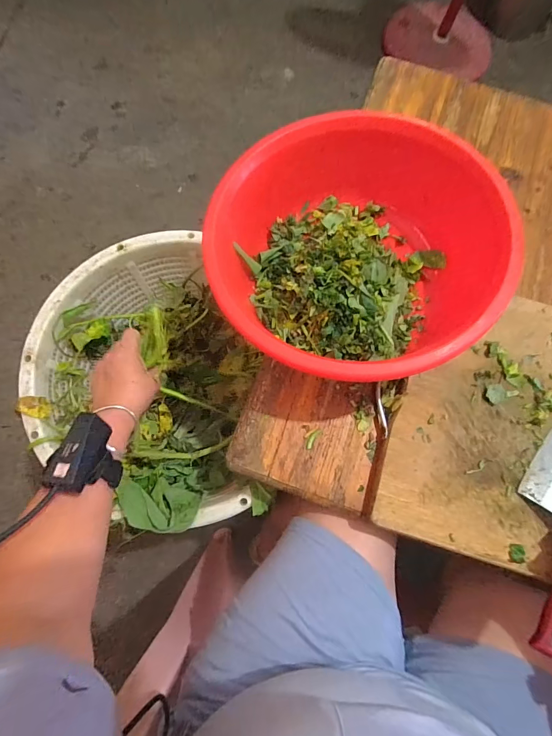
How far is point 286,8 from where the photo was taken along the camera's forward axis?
1359 millimetres

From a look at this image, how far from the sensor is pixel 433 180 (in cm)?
42.1

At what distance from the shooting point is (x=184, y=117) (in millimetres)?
1159

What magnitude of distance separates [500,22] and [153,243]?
5.628 ft

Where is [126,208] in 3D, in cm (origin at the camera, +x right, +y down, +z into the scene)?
(-44.4, -47.5, 107.8)

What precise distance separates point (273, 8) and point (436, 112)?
1.28 m

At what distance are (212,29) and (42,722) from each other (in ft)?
5.95

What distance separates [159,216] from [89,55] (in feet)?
2.36

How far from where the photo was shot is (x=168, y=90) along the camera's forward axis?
1.20 meters

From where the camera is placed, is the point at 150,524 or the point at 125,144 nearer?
the point at 150,524

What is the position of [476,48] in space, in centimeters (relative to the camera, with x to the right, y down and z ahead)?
(69.8, -111.2, 126.2)

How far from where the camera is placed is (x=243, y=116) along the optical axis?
3.881ft

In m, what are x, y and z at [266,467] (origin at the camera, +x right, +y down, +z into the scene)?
(-0.010, 0.110, 0.400)

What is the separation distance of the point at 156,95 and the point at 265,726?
1.53 metres

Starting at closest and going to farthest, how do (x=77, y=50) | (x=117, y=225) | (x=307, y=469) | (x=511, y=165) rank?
(x=307, y=469)
(x=511, y=165)
(x=117, y=225)
(x=77, y=50)

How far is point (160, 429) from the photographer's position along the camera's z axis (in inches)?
22.31

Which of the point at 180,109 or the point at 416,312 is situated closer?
the point at 416,312

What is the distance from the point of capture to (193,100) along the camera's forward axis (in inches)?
46.30

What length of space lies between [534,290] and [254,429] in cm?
40.6

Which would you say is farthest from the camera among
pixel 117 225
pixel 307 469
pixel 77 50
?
pixel 77 50

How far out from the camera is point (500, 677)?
37.0 centimetres

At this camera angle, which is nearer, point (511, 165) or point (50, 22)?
point (511, 165)

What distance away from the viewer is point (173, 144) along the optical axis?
3.707ft
